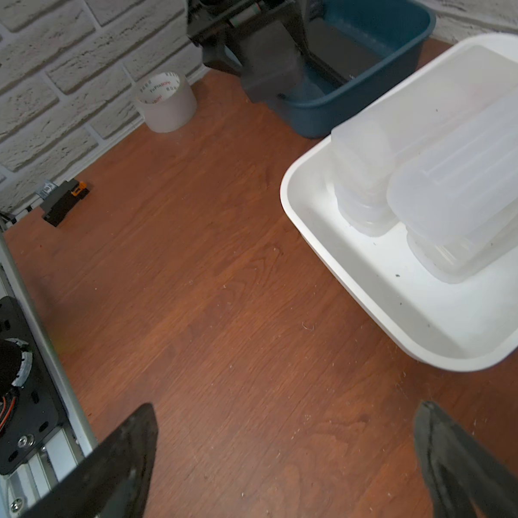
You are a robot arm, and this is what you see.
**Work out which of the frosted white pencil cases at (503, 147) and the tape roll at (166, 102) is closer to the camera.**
The frosted white pencil cases.

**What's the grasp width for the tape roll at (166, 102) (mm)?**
92 millimeters.

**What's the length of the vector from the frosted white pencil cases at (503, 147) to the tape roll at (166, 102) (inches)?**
18.0 inches.

